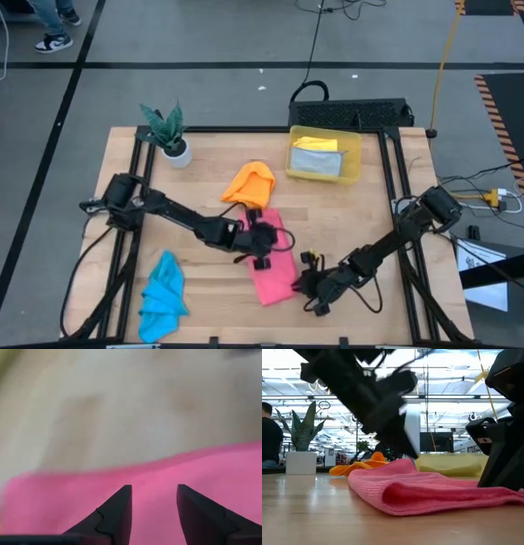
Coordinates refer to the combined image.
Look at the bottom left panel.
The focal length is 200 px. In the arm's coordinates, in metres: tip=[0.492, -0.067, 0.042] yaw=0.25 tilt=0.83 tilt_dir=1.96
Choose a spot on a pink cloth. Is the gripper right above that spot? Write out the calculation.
Pink cloth: at (246, 483)
Spot straight below the gripper: (160, 511)
Error right in the picture ≈ 0.065 m
Error up in the picture ≈ 0.017 m
Picture right, in the arm's axes = (cos(yaw), sin(yaw)) = (cos(0.25), sin(0.25)) = (0.969, 0.247)
Picture up, in the arm's axes = (-sin(yaw), cos(yaw)) = (-0.247, 0.969)
Move = error right * picture right + error up * picture up = 0.065 * (0.969, 0.247) + 0.017 * (-0.247, 0.969) = (0.059, 0.033) m
New position = tip + move = (0.492, -0.067) + (0.059, 0.033) = (0.551, -0.034) m
Distance to move = sqrt(0.059^2 + 0.033^2) = 0.068 m
Lined up (within 0.02 m)? 0.068 >= 0.02, so no
